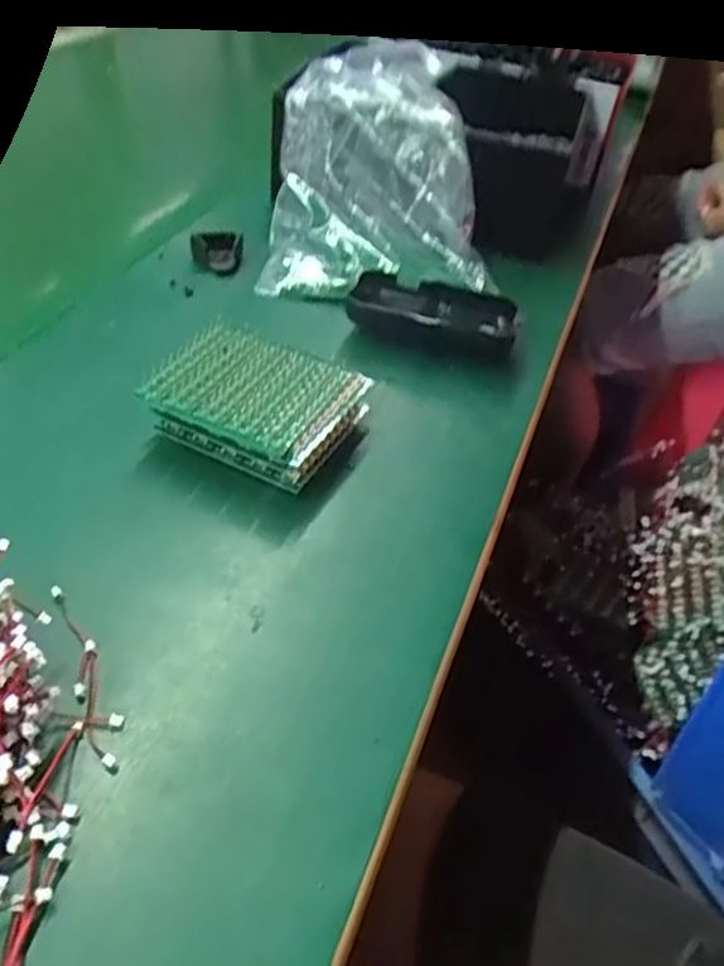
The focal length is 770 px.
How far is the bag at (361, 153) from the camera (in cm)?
55.8
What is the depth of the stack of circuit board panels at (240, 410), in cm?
41.1
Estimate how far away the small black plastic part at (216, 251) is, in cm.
55.8
